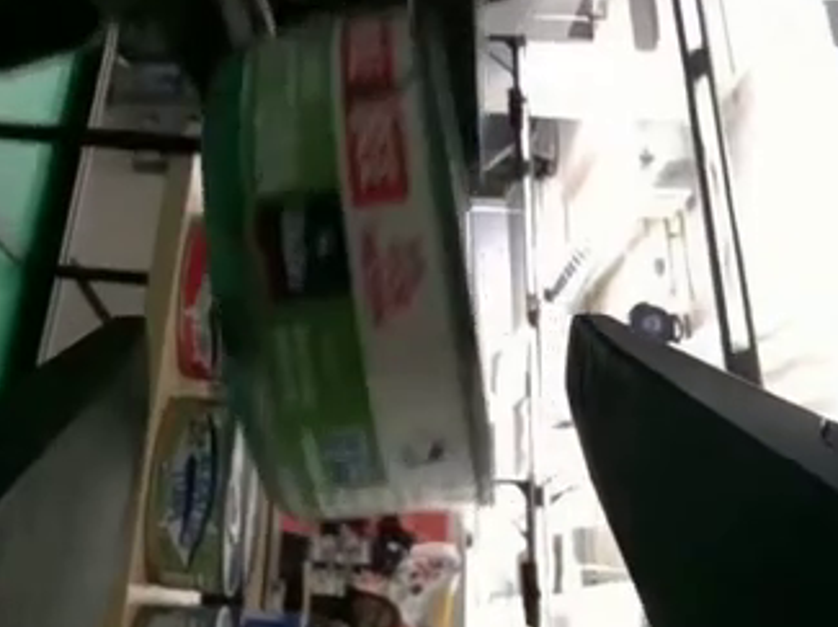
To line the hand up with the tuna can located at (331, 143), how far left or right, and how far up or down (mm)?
Left: 6 mm, then up: 23 mm.
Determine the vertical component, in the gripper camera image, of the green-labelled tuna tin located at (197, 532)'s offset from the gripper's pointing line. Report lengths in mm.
Down: 183 mm.
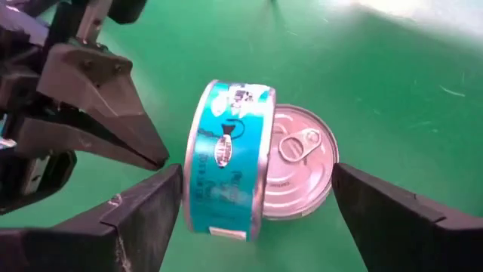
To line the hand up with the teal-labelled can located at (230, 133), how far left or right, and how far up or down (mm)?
Left: 14 mm, then up: 20 mm.
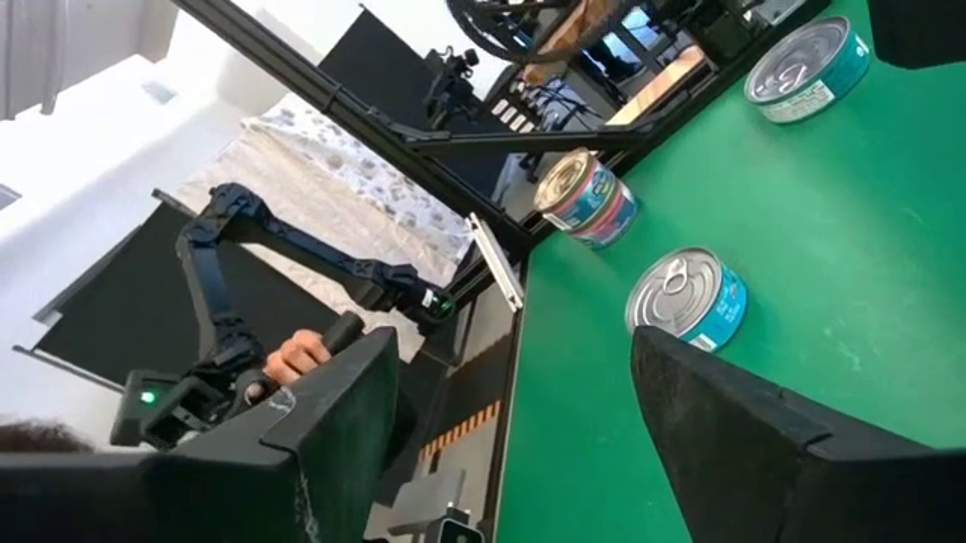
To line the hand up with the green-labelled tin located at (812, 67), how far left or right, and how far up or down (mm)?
Right: 253 mm, then up: 70 mm.
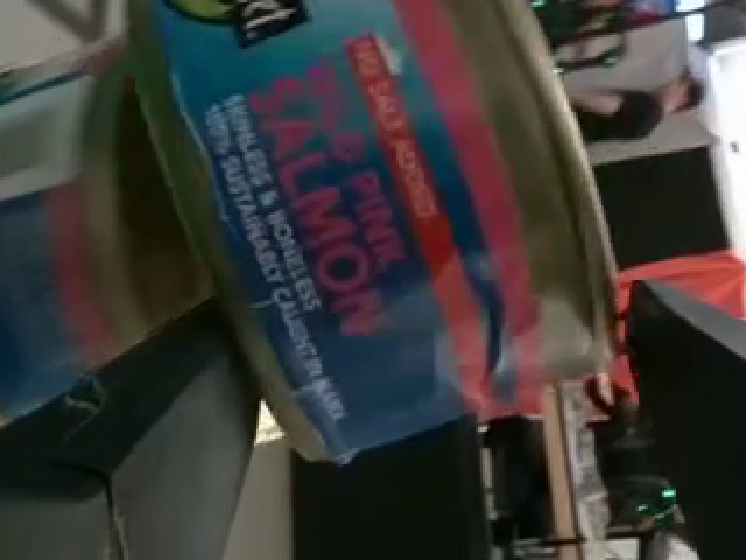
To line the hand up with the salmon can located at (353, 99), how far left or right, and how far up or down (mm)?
Left: 15 mm, then up: 33 mm.
